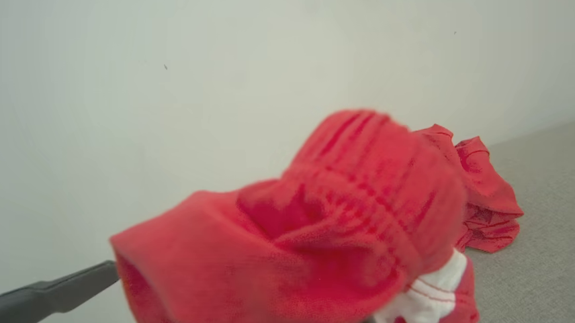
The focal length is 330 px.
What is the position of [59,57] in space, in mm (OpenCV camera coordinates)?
(-347, -159, 520)

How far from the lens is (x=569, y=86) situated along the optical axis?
2.385ft

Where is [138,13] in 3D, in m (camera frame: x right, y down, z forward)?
(-0.228, -0.228, 0.523)

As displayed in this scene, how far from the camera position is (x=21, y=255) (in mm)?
602

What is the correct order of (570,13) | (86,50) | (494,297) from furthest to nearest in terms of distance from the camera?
(570,13) > (86,50) > (494,297)

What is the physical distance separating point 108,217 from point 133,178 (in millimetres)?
91

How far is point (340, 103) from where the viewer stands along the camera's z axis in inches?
25.18

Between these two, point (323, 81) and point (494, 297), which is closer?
point (494, 297)

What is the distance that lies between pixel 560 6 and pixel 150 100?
32.90 inches

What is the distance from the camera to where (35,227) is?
0.592m

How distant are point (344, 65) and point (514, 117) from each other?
44.3cm

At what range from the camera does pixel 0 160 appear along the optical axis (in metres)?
0.546

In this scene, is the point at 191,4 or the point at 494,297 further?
the point at 191,4

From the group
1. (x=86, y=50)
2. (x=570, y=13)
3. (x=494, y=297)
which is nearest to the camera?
(x=494, y=297)

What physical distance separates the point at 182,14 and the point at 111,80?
0.509 feet

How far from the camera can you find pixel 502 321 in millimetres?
232

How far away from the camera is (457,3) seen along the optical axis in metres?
0.611

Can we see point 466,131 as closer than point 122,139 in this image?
No

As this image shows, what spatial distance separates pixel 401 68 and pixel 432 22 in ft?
0.330

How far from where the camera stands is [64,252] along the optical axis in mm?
619

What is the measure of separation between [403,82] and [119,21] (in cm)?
51.0

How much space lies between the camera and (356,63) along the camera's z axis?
0.620 meters

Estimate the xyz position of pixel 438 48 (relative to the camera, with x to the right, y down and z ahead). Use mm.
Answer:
(300, -224, 637)
